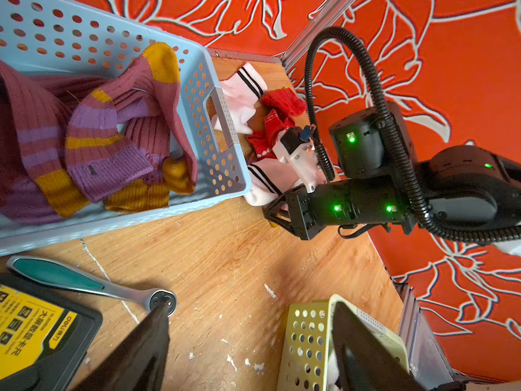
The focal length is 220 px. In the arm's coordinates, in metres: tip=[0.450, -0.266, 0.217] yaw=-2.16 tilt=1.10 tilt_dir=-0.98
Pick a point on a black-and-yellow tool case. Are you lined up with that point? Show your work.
Black-and-yellow tool case: pixel (10, 325)
Going straight down, the gripper lands at: (141, 315)
Gap right in the picture ≈ -0.095 m
Gap up in the picture ≈ -0.006 m
Picture right, in the arm's axes = (cos(yaw), sin(yaw)) = (cos(-2.16), sin(-2.16)) = (-0.556, -0.831)
Picture up, in the arm's axes = (-sin(yaw), cos(yaw)) = (0.831, -0.556)
Move = gap right * picture right + gap up * picture up = -0.095 * (-0.556, -0.831) + (-0.006) * (0.831, -0.556) = (0.048, 0.082) m
Goal = tip + move = (0.450, -0.266) + (0.048, 0.082) = (0.498, -0.184) m
Distance to move = sqrt(0.048^2 + 0.082^2) = 0.095 m
Lined up (within 0.02 m)? 0.095 >= 0.02, so no
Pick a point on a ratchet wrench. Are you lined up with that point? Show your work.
Ratchet wrench: pixel (85, 281)
Going straight down, the gripper lands at: (141, 315)
Gap right in the picture ≈ -0.058 m
Gap up in the picture ≈ 0.027 m
Picture right, in the arm's axes = (cos(yaw), sin(yaw)) = (cos(-2.16), sin(-2.16)) = (-0.556, -0.831)
Picture up, in the arm's axes = (-sin(yaw), cos(yaw)) = (0.831, -0.556)
Move = gap right * picture right + gap up * picture up = -0.058 * (-0.556, -0.831) + 0.027 * (0.831, -0.556) = (0.055, 0.033) m
Goal = tip + move = (0.450, -0.266) + (0.055, 0.033) = (0.505, -0.233) m
Distance to move = sqrt(0.055^2 + 0.033^2) = 0.064 m
Lined up (within 0.02 m)? 0.064 >= 0.02, so no
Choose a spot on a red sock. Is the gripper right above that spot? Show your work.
Red sock: pixel (281, 108)
Going straight down, the gripper lands at: (141, 315)
Gap right in the picture ≈ 0.190 m
Gap up in the picture ≈ 0.359 m
Picture right, in the arm's axes = (cos(yaw), sin(yaw)) = (cos(-2.16), sin(-2.16)) = (-0.556, -0.831)
Picture up, in the arm's axes = (-sin(yaw), cos(yaw)) = (0.831, -0.556)
Move = gap right * picture right + gap up * picture up = 0.190 * (-0.556, -0.831) + 0.359 * (0.831, -0.556) = (0.193, -0.357) m
Goal = tip + move = (0.450, -0.266) + (0.193, -0.357) = (0.643, -0.623) m
Distance to move = sqrt(0.193^2 + (-0.357)^2) = 0.406 m
Lined up (within 0.02 m)? 0.406 >= 0.02, so no
